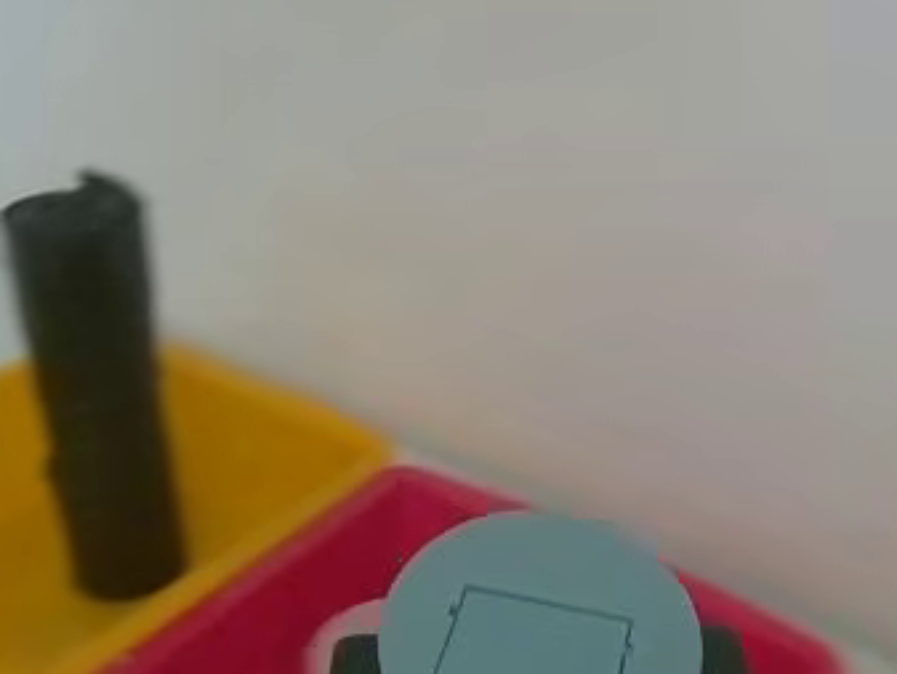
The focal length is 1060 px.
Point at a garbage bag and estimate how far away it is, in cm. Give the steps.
Position in the image: (102, 395)
Edge pixels: (41, 399), (159, 376)
Apparent size = sqrt((159 - 41)**2 + (399 - 376)**2) = 120 px
Physical size ~ 4.2 cm
Depth = focal length * physical size / apparent size = 1060 * 4.2 / 120 = 37.1 cm
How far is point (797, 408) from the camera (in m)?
0.420
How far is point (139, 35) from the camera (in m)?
0.542
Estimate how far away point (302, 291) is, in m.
0.555
